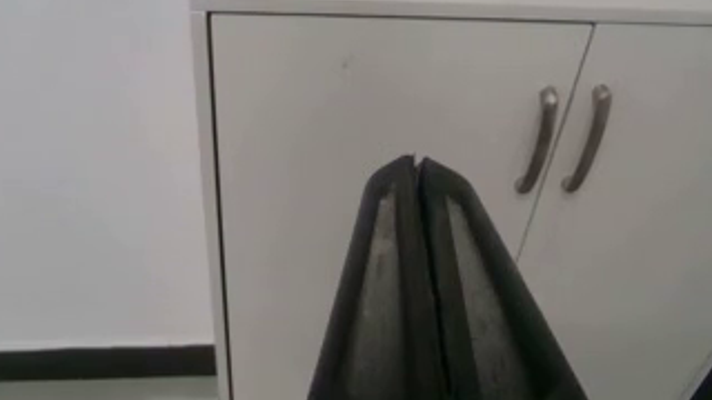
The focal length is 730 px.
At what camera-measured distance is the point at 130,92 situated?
748 millimetres

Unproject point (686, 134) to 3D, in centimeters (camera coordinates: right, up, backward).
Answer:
(23.4, 4.7, -51.8)

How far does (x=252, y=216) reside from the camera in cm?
50.6

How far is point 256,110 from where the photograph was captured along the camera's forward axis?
44.9 centimetres

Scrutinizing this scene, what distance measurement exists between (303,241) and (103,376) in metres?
0.63

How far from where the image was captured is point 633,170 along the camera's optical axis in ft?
1.75

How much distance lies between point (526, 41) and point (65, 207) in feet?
1.95

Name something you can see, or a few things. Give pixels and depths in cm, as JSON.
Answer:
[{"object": "white cabinet", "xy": [314, 138], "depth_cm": 47.1}]

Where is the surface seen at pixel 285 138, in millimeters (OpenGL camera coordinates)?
(-45, 39, -467)

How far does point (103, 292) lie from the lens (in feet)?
3.07

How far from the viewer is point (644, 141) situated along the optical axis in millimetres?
517

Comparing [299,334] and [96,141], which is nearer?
[299,334]

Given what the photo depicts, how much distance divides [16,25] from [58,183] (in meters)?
0.19

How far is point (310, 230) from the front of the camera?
52.5 cm

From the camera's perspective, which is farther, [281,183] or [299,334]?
[299,334]

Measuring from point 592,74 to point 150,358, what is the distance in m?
0.77

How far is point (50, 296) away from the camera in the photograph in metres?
0.93

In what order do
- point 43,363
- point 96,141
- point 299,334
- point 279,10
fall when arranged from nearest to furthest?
1. point 279,10
2. point 299,334
3. point 96,141
4. point 43,363
